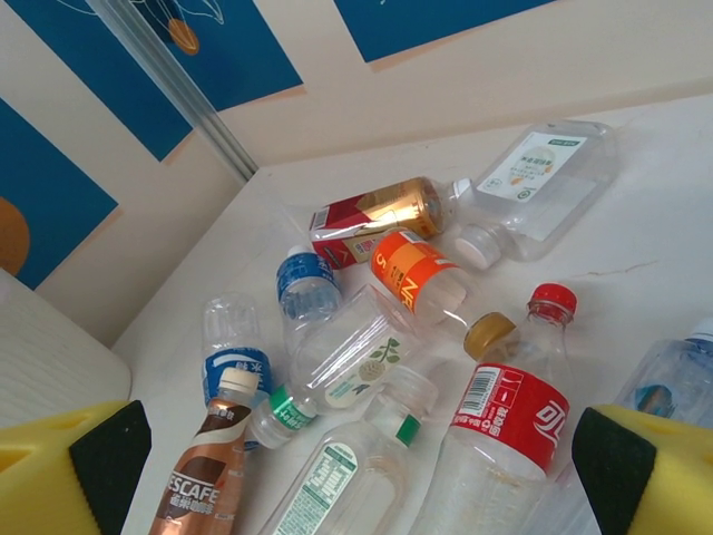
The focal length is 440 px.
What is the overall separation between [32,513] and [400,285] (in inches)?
12.99

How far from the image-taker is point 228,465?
1.131 ft

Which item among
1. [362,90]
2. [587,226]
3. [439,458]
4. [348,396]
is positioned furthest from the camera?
[362,90]

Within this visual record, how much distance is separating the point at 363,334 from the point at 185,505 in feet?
0.602

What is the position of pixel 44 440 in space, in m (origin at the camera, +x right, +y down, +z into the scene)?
(-0.052, 0.029, 0.072)

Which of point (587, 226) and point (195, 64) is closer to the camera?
point (587, 226)

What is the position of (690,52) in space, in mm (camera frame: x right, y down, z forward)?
(314, -200, 405)

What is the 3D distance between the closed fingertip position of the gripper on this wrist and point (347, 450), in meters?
0.215

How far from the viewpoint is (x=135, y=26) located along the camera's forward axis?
2.380 feet

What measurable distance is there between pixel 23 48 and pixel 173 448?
0.618 m

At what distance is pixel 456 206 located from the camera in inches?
17.05

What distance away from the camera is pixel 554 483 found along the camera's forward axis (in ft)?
0.881

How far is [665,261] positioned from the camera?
1.076 ft

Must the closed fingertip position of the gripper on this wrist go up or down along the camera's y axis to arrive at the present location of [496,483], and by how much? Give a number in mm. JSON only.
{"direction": "down", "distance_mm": 86}

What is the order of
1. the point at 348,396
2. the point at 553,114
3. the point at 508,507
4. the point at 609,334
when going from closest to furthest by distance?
the point at 508,507 → the point at 609,334 → the point at 348,396 → the point at 553,114

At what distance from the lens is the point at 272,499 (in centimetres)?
36.0

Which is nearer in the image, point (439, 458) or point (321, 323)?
point (439, 458)

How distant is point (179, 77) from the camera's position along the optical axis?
2.566ft

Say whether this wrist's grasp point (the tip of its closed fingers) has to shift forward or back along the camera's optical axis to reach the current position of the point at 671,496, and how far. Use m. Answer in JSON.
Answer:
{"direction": "back", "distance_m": 0.028}

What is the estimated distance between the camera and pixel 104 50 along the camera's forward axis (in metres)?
0.716

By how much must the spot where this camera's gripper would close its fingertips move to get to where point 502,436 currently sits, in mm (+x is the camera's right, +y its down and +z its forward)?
(83, 62, 152)

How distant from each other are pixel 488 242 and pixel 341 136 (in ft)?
1.342

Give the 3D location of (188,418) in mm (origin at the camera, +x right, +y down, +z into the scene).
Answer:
(-183, 167, 481)

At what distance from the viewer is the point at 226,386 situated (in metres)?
0.374

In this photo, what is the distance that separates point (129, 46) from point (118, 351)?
20.17 inches

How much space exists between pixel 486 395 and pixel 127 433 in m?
0.221

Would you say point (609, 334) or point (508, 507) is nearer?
point (508, 507)
